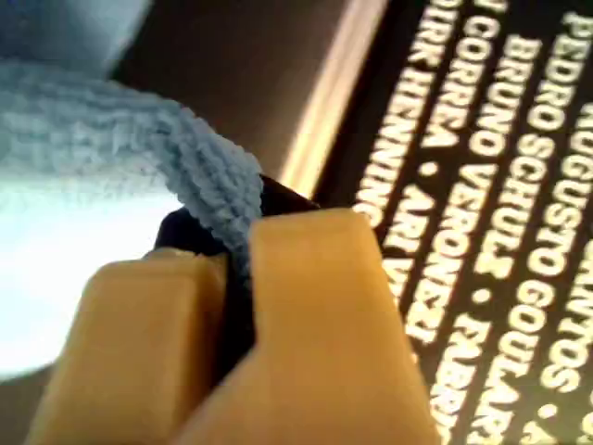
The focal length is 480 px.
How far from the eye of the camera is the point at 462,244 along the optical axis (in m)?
0.463

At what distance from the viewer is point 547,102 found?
457 millimetres

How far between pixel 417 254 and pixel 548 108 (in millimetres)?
189

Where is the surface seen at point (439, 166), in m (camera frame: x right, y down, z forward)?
(0.135, -0.075, 0.474)

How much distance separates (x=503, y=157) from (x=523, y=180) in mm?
29

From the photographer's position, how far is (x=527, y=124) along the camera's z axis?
460 mm

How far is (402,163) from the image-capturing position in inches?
18.92

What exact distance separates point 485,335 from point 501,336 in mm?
14

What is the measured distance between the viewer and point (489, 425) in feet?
1.444

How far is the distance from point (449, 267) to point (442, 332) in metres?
0.063

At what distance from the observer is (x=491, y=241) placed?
1.504 ft

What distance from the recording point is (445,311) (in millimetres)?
461

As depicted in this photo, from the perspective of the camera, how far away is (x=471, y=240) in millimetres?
462

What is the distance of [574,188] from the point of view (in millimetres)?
446

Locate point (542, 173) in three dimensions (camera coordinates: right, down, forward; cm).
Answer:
(22.9, -6.5, 45.3)

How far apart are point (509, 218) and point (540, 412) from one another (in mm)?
181

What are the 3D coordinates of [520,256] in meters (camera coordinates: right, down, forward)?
(0.206, 0.014, 0.452)

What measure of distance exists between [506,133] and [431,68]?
10.0 centimetres
